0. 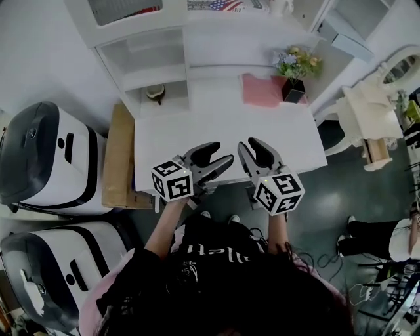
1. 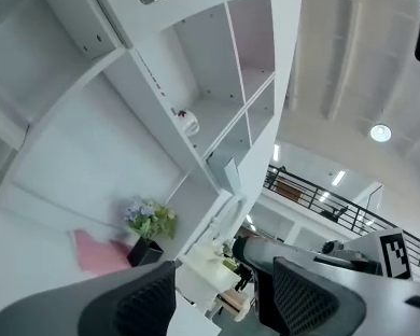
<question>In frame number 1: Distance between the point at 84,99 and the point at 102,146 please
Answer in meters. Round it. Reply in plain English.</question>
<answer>Roughly 0.17 metres.</answer>
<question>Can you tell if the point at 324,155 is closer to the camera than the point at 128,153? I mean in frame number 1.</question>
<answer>no</answer>
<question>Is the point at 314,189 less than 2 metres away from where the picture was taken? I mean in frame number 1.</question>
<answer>no</answer>
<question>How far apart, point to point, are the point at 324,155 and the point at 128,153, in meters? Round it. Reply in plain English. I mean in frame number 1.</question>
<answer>About 6.17 metres, straight-line.</answer>
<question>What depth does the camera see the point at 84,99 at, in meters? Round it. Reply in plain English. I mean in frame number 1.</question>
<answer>Its depth is about 0.42 metres.</answer>
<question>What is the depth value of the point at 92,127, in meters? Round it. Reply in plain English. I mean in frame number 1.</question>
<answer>It's about 0.47 metres away.</answer>
